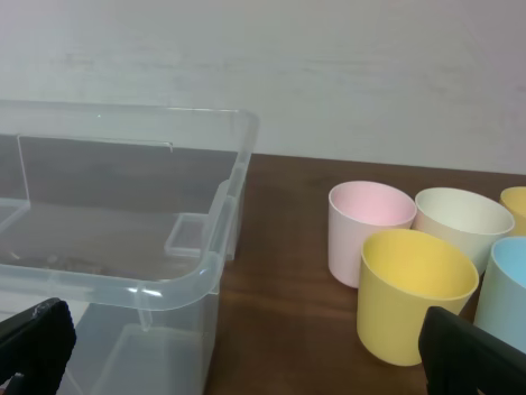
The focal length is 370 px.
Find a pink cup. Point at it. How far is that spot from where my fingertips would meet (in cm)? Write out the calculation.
Where the fingertips would meet: pixel (240, 334), depth ≈ 9.5 cm
Pink cup: pixel (372, 208), depth ≈ 35.2 cm
Forward = object depth − fingertip depth = 35.2 − 9.5 = 25.7 cm
Right of the fingertips ≈ 12.8 cm
Down from the fingertips ≈ -2.7 cm
Straight-line distance = √(forward² + right² + down²) = √(25.7² + 12.8² + (-2.7)²) = 28.8 cm
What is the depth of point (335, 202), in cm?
34.2
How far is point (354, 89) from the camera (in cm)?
52.7
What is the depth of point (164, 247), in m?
0.382
